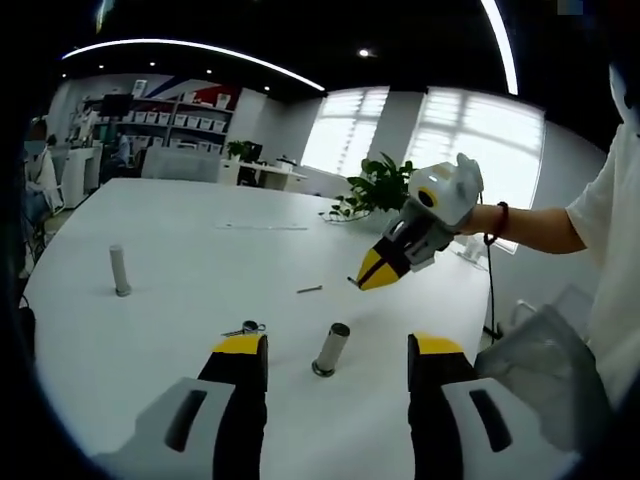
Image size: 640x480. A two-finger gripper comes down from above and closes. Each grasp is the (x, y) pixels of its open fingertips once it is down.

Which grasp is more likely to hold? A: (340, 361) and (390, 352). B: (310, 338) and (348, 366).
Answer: B

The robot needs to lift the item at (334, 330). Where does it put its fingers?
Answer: [[313, 341], [350, 357]]

